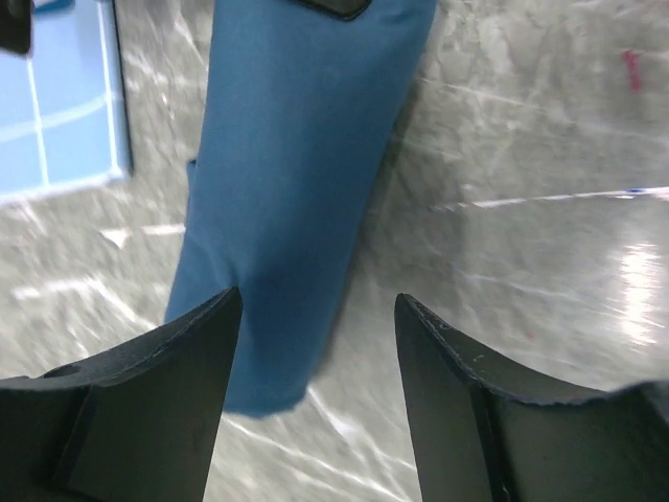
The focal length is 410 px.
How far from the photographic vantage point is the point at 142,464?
77mm

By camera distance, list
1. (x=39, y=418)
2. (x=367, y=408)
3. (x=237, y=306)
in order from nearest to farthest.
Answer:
(x=39, y=418) → (x=237, y=306) → (x=367, y=408)

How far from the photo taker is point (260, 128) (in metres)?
0.151

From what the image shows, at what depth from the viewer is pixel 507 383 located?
7.2 centimetres

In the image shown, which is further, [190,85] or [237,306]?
[190,85]

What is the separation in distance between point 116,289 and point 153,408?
0.224 metres

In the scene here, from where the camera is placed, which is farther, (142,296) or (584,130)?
(142,296)

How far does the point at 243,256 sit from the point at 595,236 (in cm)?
14.5

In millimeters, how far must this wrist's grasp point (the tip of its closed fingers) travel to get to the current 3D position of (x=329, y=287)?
33

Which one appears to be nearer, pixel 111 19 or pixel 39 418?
pixel 39 418

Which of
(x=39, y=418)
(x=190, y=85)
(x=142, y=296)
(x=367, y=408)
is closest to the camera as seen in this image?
(x=39, y=418)

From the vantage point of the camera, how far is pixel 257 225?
0.519ft

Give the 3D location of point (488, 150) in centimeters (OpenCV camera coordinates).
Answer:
(6.9, -4.6, 18.1)

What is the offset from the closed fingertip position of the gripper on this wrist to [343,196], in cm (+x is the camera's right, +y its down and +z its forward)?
(1.0, -4.1, 1.9)

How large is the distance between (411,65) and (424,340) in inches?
4.61

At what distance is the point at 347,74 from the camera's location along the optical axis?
6.00 inches

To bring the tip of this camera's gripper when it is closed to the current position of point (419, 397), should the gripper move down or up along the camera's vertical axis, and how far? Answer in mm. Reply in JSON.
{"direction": "down", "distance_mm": 21}

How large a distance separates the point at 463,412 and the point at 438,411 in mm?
19

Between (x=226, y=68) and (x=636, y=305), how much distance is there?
18.6cm

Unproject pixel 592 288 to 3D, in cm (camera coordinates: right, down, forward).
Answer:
(10.9, 1.4, 17.0)

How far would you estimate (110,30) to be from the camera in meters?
0.254

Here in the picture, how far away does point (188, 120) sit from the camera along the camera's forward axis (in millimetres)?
241

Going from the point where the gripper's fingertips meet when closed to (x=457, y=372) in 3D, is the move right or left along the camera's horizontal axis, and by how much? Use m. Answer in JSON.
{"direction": "right", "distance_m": 0.030}

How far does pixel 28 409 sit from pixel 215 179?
11.9 centimetres

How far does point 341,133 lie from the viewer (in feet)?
0.518

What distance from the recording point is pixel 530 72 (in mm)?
172

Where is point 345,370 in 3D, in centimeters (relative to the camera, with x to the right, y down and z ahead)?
(0.7, 6.2, 21.6)
